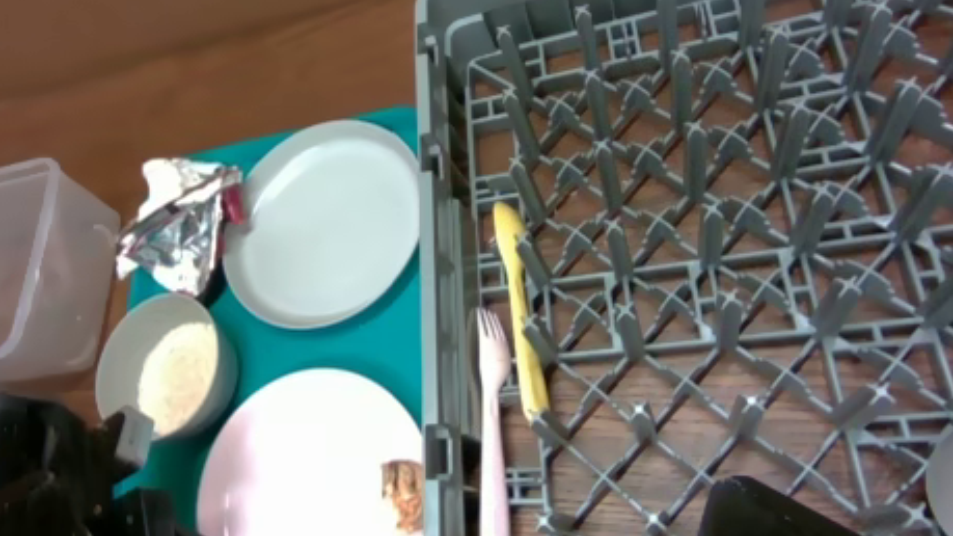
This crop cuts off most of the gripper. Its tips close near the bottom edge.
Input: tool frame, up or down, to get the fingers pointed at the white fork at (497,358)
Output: down
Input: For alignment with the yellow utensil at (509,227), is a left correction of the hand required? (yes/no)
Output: no
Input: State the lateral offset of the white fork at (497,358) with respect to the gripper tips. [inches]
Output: 2.7 inches right
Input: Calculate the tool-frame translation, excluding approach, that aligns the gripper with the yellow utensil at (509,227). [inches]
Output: 3.2 inches right, 3.9 inches down
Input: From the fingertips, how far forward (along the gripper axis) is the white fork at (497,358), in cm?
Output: 30.2 centimetres
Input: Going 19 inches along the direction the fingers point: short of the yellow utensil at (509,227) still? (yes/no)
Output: no
